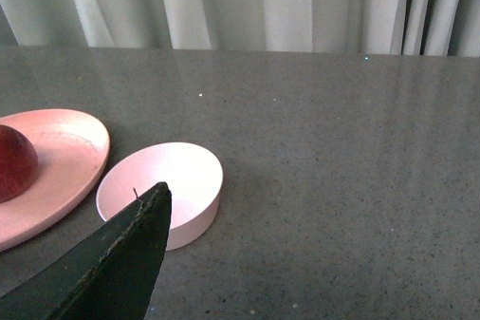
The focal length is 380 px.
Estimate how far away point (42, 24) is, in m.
0.76
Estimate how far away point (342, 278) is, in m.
0.33
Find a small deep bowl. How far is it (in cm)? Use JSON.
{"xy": [193, 179], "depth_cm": 41.7}
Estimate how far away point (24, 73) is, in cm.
65.0
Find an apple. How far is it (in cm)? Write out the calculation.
Position in the image: (10, 161)
Edges: (15, 129), (15, 197)
Apparent size = 197 - 129 = 68 px
Physical size: about 7.2 cm
Distance from the camera = focal length * physical size / apparent size = 380 * 7.2 / 68 = 40.2 cm
